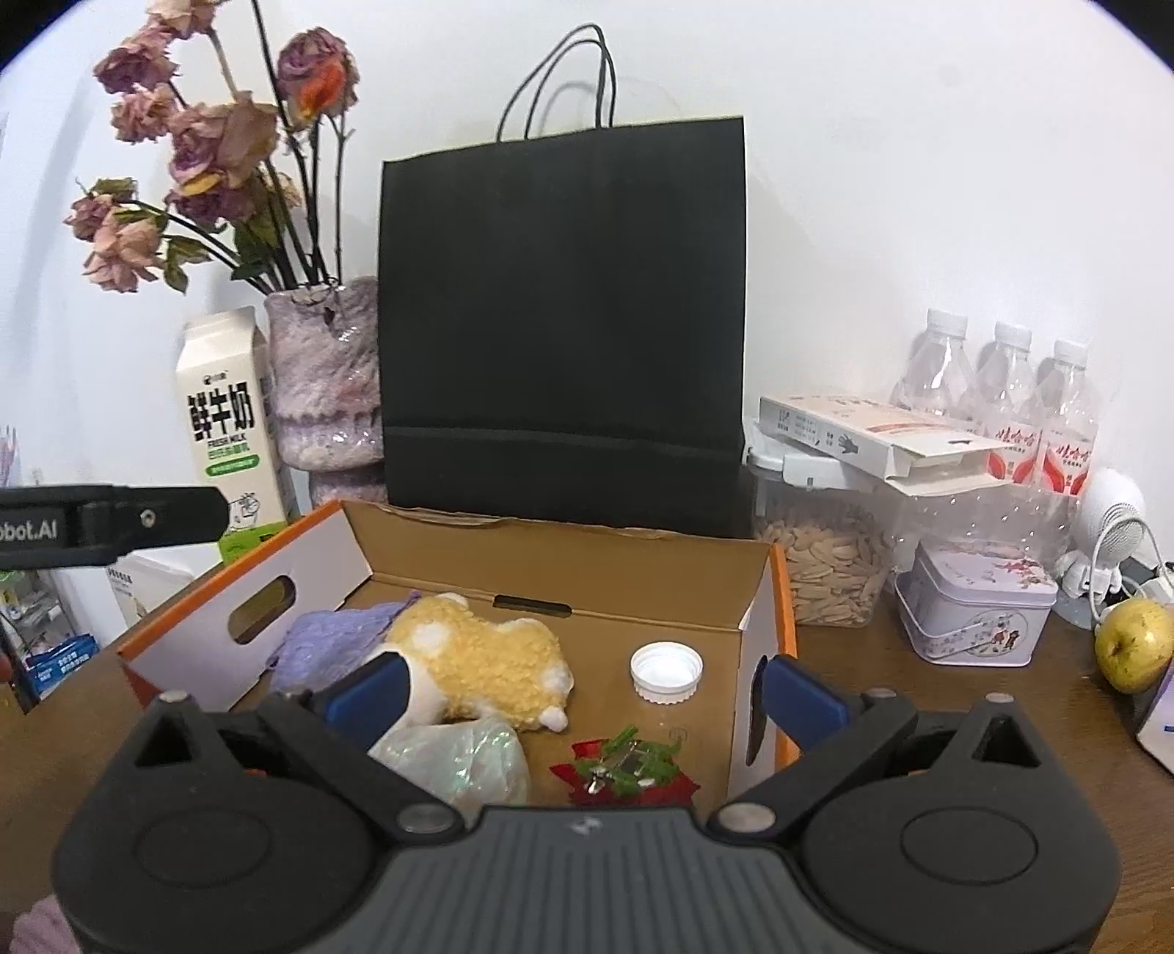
The gripper's maximum opening is 20 mm. Is the white bottle cap located at (666, 671) too wide to go between the fingers?
(A) Yes (B) No
=> A
The spot occupied by the white bottle cap located at (666, 671) is where the yellow plush toy located at (511, 667) needs to end up; what move in the camera's left/right, up/down and forward/back directions gets it there?
(A) left by 81 mm, down by 13 mm, forward by 43 mm (B) right by 81 mm, down by 13 mm, forward by 43 mm
=> B
